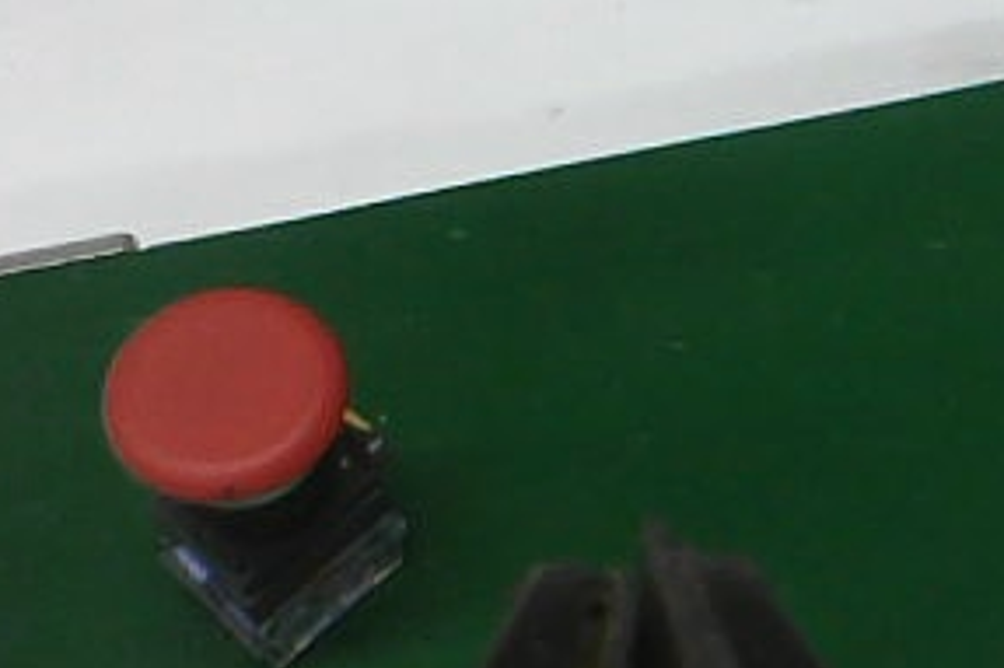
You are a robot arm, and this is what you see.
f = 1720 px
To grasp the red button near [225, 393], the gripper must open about 0.038 m.
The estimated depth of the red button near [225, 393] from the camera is 0.277 m.
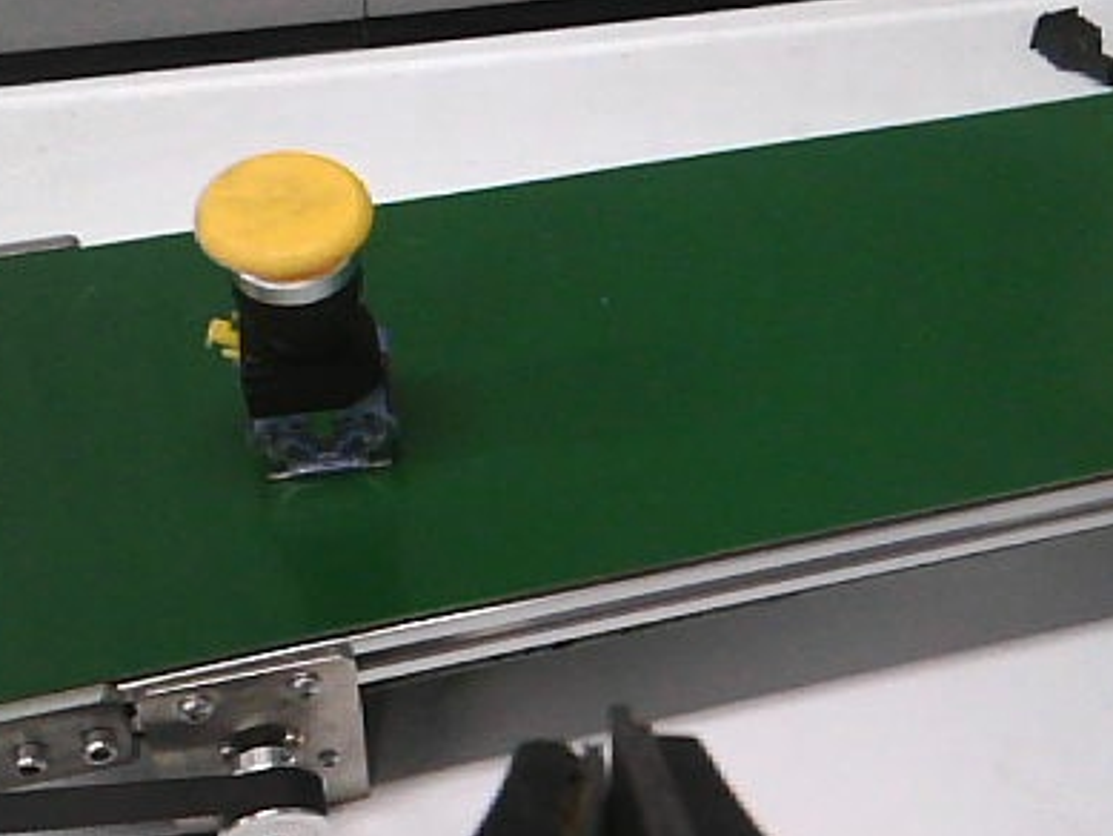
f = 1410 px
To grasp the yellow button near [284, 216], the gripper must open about 0.036 m.
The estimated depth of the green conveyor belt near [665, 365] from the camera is 0.388 m.
